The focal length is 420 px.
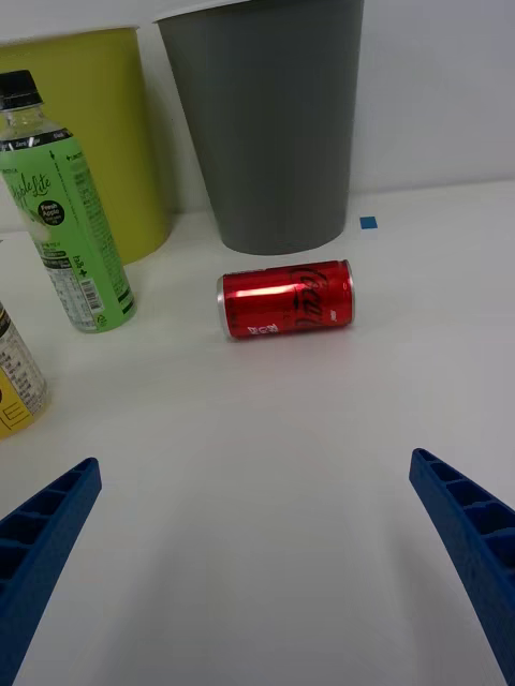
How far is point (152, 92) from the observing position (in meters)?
0.520

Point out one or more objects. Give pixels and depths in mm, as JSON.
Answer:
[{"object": "red can", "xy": [285, 298], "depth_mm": 321}, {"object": "light green bin", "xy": [103, 140], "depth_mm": 423}, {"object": "gray bin", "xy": [267, 130], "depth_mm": 391}]

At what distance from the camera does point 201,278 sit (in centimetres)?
45.3

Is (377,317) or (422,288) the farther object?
(422,288)

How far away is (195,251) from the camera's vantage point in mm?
512

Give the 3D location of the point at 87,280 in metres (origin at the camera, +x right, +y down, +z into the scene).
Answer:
(-0.144, -0.054, 0.358)

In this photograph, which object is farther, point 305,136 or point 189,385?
point 305,136

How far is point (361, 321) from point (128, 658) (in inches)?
10.77

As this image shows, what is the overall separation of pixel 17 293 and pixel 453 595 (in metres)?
0.502

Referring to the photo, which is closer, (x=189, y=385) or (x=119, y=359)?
(x=189, y=385)

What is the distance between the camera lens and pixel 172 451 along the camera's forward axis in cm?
26.7

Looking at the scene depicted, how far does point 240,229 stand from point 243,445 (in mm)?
284

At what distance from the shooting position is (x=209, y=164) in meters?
0.439

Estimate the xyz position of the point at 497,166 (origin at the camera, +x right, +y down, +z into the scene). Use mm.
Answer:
(327, -240, 564)

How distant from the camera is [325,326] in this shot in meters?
0.338

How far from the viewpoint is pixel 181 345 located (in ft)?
1.175

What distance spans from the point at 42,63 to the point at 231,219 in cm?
21.7

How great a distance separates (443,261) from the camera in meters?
0.417
